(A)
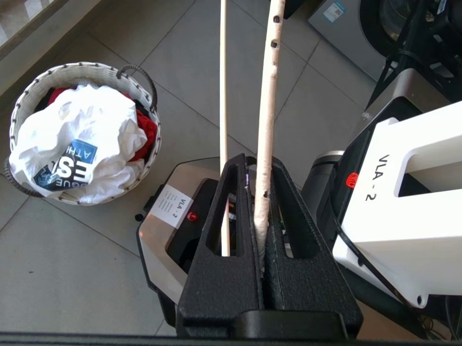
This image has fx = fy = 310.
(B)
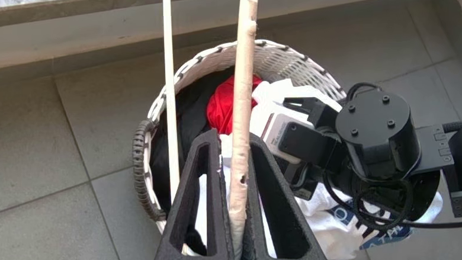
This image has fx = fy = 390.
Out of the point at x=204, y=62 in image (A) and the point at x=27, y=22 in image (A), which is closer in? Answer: The point at x=27, y=22 in image (A)
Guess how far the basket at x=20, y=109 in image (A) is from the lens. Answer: Around 29.4 inches
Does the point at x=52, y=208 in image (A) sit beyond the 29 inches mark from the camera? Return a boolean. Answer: True
